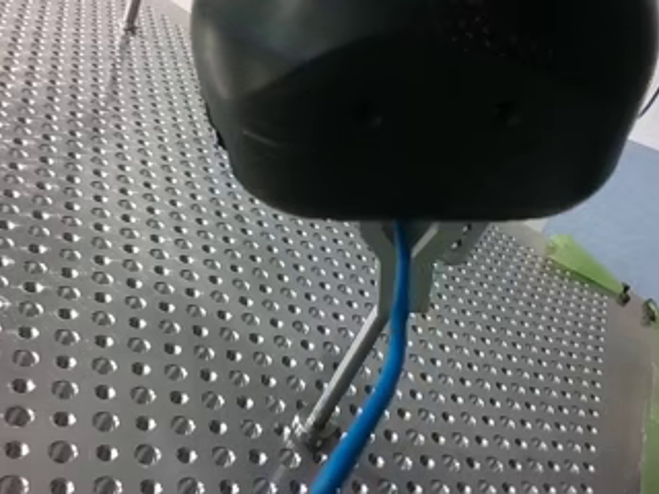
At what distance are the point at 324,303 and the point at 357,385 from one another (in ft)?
0.212

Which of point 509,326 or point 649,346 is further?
point 649,346

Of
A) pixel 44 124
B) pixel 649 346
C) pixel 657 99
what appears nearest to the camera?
pixel 44 124

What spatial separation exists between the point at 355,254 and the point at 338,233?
2.4 cm

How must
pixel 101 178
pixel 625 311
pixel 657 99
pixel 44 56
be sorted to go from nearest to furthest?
1. pixel 101 178
2. pixel 44 56
3. pixel 625 311
4. pixel 657 99

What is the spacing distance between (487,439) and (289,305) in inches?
4.98

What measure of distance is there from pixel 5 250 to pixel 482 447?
9.63 inches

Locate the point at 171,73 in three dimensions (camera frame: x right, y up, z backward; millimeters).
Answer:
(-139, 154, -569)

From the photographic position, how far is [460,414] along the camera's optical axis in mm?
328

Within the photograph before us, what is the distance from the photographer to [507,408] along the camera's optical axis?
13.89 inches

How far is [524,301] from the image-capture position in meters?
0.490

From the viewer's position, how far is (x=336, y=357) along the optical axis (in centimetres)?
32.3

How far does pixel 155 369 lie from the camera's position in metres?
0.263

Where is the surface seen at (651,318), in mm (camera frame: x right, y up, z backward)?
(312, -69, -593)

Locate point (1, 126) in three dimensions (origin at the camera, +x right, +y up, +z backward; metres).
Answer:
(-0.188, 0.069, -0.371)

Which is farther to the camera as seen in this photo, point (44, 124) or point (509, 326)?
point (509, 326)

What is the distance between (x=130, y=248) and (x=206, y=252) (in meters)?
0.045

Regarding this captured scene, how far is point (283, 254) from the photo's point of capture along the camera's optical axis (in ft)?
1.272

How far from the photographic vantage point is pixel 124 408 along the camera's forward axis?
0.787 ft

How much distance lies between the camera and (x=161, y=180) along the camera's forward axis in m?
0.399

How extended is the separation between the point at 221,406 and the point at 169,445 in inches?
1.27

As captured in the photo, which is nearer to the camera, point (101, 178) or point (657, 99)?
point (101, 178)

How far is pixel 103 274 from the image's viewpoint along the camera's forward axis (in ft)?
0.986
